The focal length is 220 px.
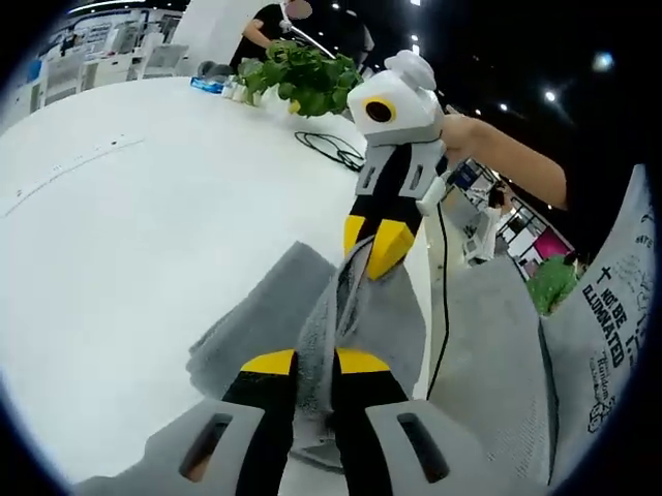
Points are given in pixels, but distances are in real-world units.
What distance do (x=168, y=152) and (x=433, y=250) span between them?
10.260 feet

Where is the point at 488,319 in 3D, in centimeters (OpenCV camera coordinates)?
(26.6, 10.9, 26.5)

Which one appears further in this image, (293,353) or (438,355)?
(438,355)

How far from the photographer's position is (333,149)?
65.1cm

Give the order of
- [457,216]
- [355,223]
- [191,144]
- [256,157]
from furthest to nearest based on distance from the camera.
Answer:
[457,216] > [256,157] > [191,144] > [355,223]

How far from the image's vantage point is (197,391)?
0.372 feet

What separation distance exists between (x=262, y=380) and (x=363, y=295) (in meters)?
0.099

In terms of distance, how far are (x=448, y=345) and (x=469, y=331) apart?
0.140ft

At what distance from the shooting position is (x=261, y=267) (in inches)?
8.70

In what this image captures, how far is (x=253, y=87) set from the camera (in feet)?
1.578

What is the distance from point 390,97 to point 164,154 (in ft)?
1.048

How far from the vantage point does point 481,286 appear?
319 millimetres

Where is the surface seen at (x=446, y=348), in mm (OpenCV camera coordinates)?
(190, 149, 275)

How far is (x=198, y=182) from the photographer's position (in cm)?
25.1

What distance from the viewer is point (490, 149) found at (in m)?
0.187

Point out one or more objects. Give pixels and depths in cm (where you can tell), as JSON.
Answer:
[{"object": "black cable", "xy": [331, 150]}, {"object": "leafy green plant", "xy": [300, 78], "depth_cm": 47.2}, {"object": "grey towel", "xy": [259, 315], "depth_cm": 17.8}, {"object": "white table", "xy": [114, 238]}]

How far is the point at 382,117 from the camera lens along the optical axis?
0.522ft

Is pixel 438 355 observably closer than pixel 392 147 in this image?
No
